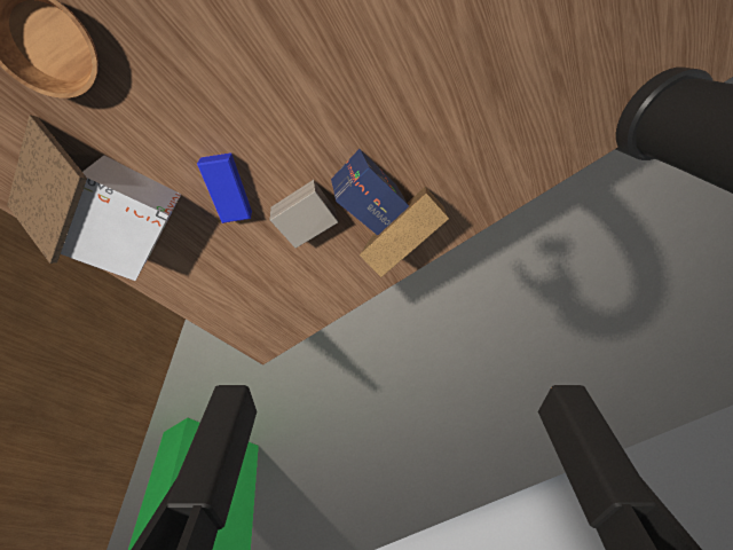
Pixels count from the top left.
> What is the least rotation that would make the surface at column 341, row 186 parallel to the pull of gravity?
1 degree
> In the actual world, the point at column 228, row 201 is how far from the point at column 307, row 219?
7.7 cm
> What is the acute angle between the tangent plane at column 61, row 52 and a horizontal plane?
0 degrees
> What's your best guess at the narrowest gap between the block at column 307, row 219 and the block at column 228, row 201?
2.0 cm
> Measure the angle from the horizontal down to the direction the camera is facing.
51 degrees
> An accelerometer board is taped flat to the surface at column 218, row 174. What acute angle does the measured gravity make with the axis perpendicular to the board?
0 degrees
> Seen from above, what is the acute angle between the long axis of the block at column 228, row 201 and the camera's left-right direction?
85 degrees
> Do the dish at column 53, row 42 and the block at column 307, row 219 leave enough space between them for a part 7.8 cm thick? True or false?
True
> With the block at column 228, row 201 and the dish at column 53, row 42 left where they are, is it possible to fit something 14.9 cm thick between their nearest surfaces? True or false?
False
